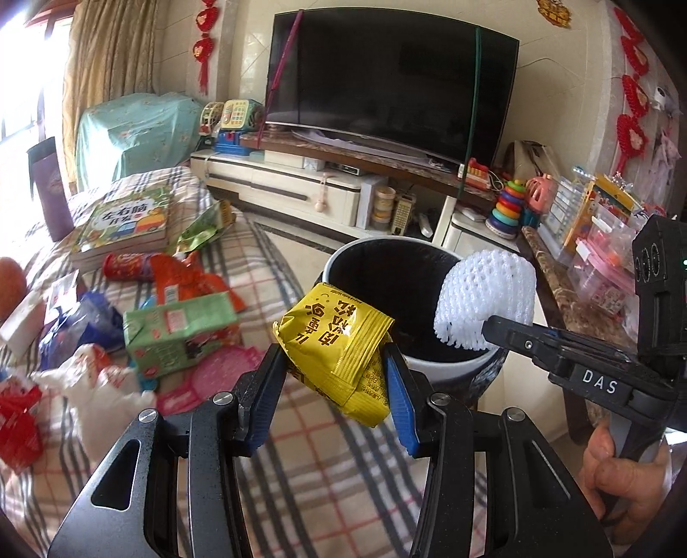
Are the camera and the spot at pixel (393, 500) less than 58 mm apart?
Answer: no
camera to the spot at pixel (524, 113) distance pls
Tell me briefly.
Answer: About 815 mm.
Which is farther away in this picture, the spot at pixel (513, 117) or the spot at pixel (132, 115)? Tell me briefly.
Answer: Farther: the spot at pixel (132, 115)
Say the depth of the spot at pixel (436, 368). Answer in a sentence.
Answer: That's 182 mm.
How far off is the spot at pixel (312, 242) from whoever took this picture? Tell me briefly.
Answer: About 1271 mm.
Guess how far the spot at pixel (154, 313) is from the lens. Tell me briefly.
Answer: About 156 mm from the camera.
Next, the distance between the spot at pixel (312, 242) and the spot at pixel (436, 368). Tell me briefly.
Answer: 1132 mm
